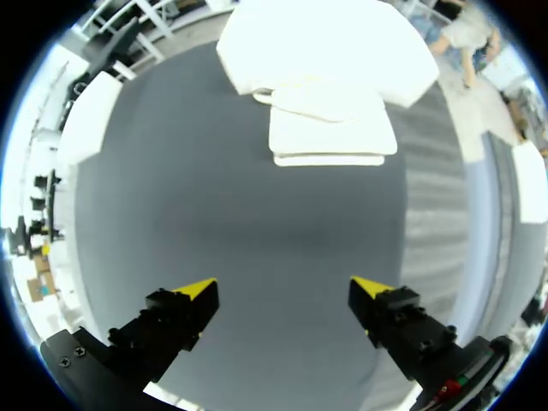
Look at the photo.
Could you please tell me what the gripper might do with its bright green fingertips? The gripper's fingertips are actually yellow, not green.
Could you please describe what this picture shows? A wide-angle view looks down on a dark grey surface with white, flat, folded-looking items at the top, two black gripper fingers with yellow tips at the bottom, and a cluttered room around the edges.
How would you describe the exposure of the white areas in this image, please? Overexposed, with washed-out whites.
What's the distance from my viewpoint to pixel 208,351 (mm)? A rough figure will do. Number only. 314
